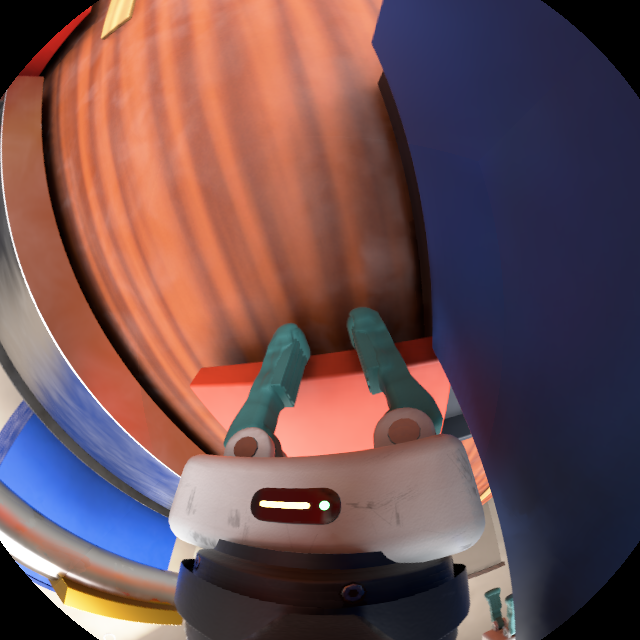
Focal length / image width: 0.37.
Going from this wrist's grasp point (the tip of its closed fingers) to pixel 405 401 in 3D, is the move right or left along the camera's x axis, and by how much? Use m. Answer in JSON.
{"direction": "right", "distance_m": 0.023}

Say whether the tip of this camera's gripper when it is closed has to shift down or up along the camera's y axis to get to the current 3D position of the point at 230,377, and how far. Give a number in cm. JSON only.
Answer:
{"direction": "down", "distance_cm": 2.8}

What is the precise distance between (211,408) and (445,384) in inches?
5.91

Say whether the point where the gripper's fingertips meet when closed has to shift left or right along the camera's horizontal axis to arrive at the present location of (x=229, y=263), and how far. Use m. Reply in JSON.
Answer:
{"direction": "left", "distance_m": 0.061}

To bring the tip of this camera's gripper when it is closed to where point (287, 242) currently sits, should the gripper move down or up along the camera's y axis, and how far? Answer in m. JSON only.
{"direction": "up", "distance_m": 0.052}

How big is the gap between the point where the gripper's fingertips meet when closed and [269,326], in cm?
5.4

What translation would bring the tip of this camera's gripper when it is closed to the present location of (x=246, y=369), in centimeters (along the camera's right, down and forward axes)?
(-4.9, 2.3, 1.3)

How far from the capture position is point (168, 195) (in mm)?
113

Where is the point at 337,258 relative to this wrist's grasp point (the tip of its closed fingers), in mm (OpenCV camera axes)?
(6, -43, 10)

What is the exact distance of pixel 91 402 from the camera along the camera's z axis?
0.426 feet

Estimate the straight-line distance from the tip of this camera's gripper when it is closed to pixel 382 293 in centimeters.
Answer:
4.7

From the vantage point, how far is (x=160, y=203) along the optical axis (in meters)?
0.116

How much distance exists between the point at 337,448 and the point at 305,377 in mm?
75

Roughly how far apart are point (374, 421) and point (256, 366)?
78mm

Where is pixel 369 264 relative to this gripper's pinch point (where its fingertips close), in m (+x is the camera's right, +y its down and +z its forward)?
(0.025, -0.040, 0.011)

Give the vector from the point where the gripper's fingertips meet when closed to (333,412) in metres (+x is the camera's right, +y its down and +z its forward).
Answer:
(0.004, 0.046, 0.005)

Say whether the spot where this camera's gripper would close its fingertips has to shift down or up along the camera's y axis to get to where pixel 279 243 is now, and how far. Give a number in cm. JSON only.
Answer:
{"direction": "up", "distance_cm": 5.2}

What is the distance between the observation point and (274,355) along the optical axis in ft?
0.350

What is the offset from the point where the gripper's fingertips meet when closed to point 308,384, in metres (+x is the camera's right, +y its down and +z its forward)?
(-0.010, 0.026, -0.006)

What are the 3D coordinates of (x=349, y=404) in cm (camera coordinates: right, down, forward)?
(1.6, 4.6, 12.2)
